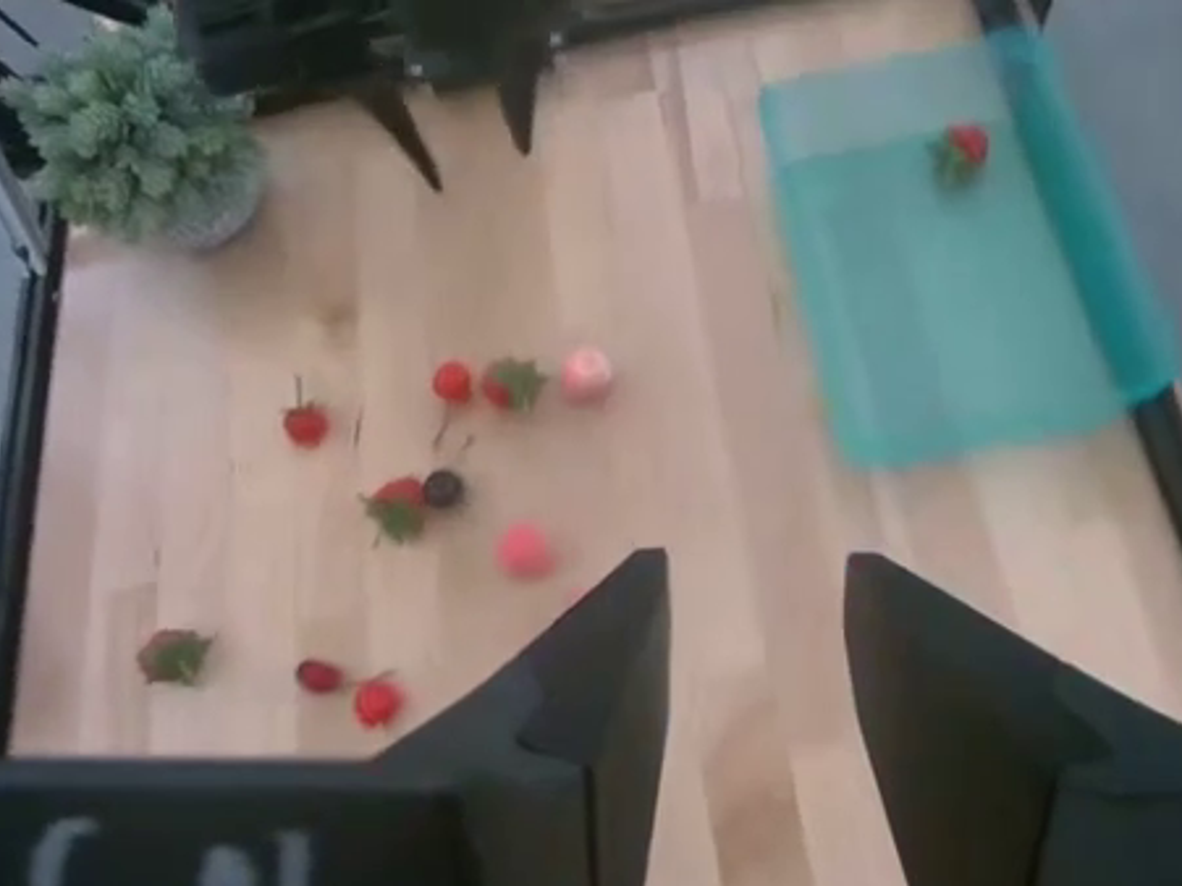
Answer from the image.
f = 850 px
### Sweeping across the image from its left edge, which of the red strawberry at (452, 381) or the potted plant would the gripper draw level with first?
the potted plant

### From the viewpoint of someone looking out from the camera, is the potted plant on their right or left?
left

